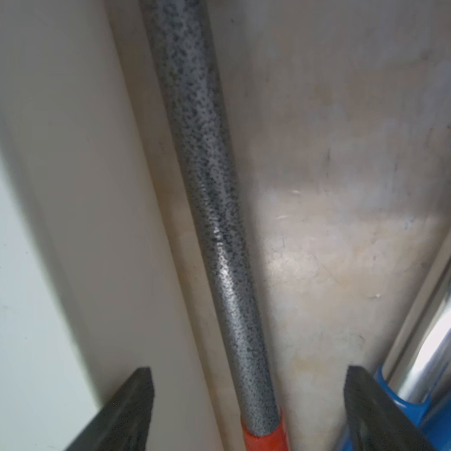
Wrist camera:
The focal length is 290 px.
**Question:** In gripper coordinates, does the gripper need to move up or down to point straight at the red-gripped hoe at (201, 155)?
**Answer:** Up

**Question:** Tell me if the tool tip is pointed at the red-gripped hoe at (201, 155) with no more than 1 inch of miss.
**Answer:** No

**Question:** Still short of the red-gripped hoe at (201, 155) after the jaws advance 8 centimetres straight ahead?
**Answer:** No

